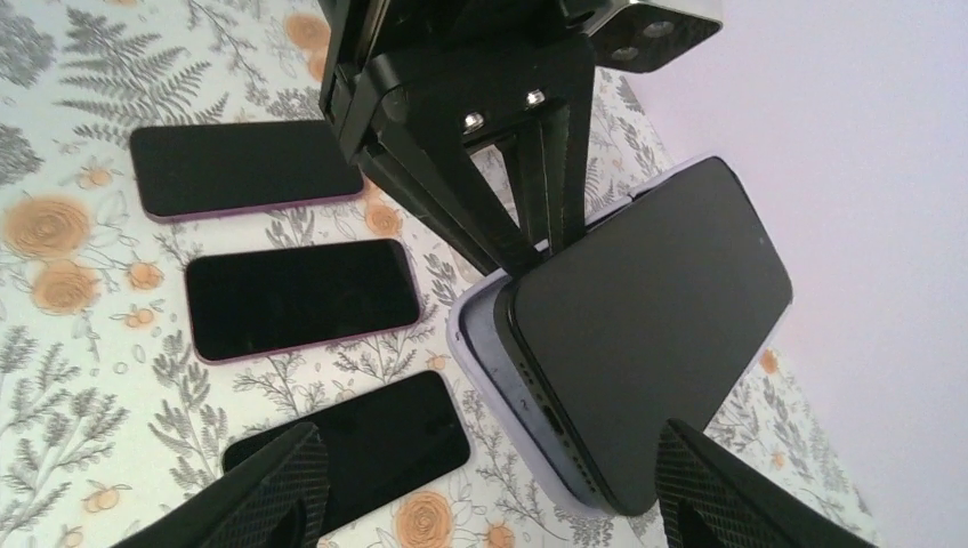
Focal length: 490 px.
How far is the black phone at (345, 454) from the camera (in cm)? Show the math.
Real size ~ 6.8 cm
Opposite edges: (328, 408), (367, 512)
Size in pixels = sqrt((367 - 328)**2 + (512 - 408)**2) = 111 px
Distance from the camera = focal length * real size / size in pixels = 490 * 6.8 / 111 = 30.0 cm
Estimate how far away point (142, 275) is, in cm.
29.8
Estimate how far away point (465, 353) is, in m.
0.16
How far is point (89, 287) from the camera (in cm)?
28.4
